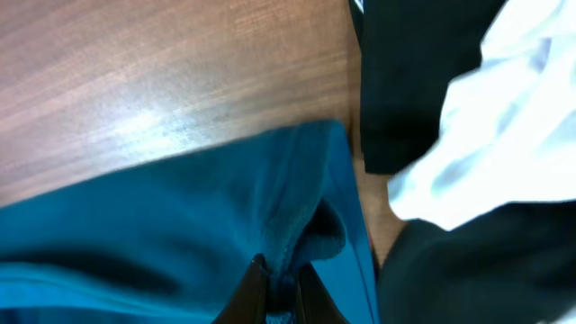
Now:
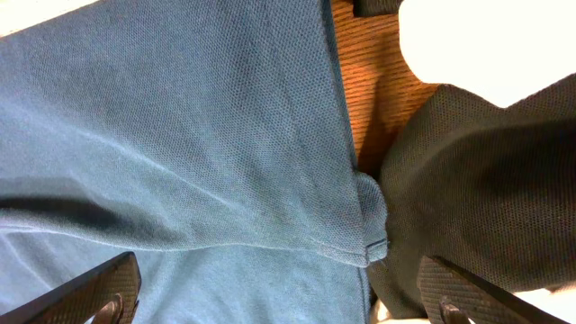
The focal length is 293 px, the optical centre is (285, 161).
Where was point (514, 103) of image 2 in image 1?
[455, 227]
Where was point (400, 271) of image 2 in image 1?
out of view
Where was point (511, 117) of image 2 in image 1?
[456, 234]
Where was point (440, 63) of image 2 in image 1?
[407, 211]
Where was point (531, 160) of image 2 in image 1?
[472, 259]
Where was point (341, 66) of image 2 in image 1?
[359, 194]
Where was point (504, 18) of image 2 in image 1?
[431, 196]
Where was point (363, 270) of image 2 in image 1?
out of view
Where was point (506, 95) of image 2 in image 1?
[449, 223]
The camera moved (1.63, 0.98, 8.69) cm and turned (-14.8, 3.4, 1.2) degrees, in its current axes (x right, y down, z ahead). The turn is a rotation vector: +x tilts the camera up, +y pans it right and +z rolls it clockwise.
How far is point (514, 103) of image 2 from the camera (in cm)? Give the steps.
Same point in image 1: (455, 227)
Lens distortion: small
Corrected for the turn = (455, 227) rotated by (14.8, -3.4, -1.2) degrees = (430, 146)
Disparity in x = 430 − 514 = -84 px
Pixels from centre = 430 − 285 = 145 px
Depth = (focal length × move right − pixels from centre × move ahead) ÷ disparity = (293 × 1.63 − 145 × 8.69) ÷ (-84) = (477.59 − 1260.05) ÷ (-84) = -782.46 ÷ (-84) = 9.3 cm
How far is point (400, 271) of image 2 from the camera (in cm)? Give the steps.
Same point in image 1: out of view, so can't triangulate
Depth ≈ 14.2 cm
